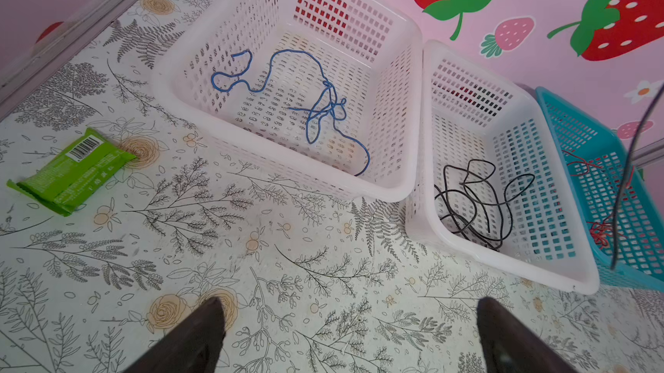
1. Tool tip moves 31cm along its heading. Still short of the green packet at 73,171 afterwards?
No.
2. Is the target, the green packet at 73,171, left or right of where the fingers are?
Left.
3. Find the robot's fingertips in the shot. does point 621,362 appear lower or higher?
Lower.
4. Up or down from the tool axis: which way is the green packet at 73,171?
Down.
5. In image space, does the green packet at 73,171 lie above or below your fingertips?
Above.
